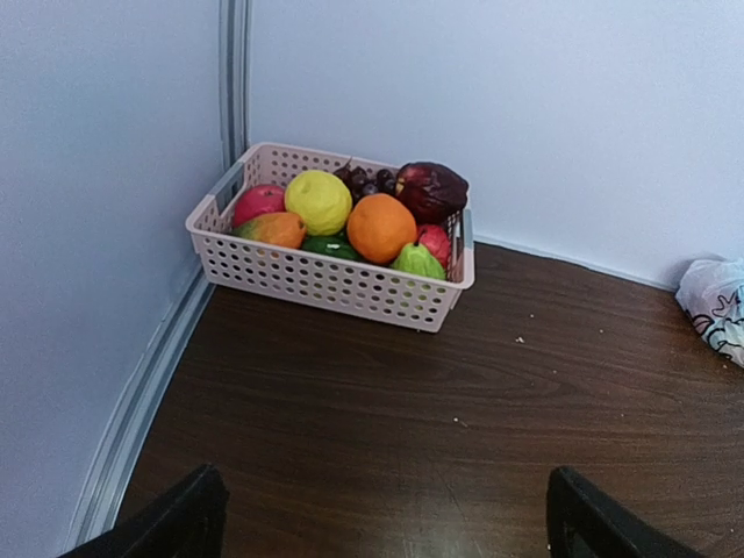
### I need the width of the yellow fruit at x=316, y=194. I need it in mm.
Best guess: 76 millimetres.

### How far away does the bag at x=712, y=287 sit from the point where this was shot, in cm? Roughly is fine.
Looks like 48 centimetres.

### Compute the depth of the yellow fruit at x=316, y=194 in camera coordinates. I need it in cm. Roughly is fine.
Looks like 40 centimetres.

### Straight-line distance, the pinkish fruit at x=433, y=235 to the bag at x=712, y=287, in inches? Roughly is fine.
About 19 inches apart.

